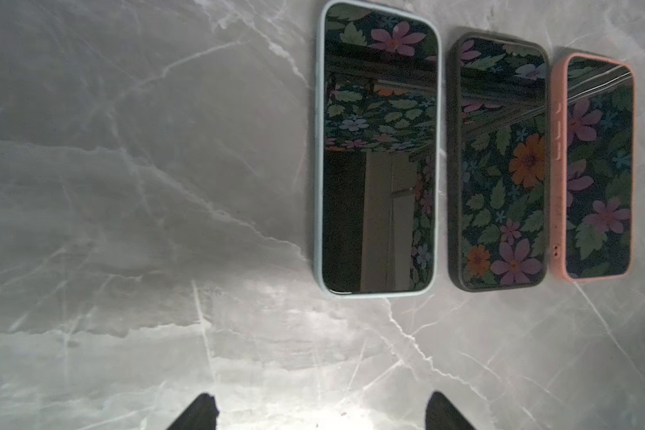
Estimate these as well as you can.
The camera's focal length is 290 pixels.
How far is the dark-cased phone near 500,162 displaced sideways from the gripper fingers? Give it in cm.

right: 11.6 cm

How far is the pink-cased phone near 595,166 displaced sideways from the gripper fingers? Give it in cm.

right: 20.1 cm

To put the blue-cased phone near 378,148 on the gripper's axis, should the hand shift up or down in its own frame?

up

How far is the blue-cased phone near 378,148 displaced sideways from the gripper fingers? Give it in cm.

right: 3.4 cm

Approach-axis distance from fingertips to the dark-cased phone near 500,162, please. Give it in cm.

12.4 cm

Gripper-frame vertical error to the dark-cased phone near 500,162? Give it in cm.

up: 4.9 cm

